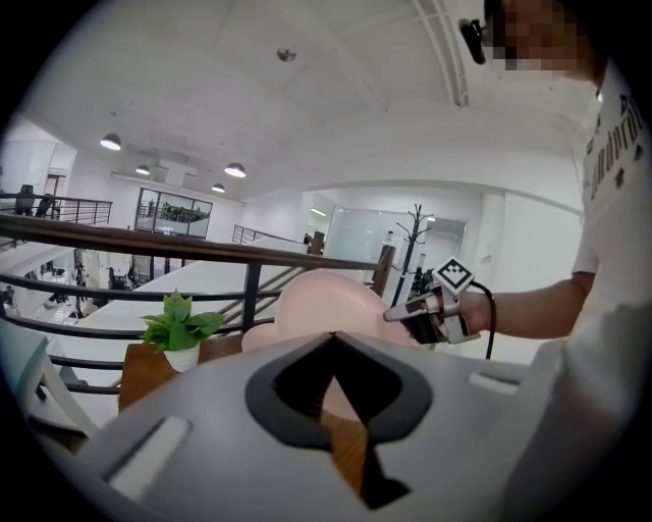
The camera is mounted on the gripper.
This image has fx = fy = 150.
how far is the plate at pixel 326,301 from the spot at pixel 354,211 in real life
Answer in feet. 14.7 ft
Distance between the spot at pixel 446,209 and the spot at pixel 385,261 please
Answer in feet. 7.9 ft
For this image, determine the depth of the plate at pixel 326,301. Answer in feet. 0.9 ft
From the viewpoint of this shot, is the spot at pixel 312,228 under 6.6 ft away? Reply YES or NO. NO
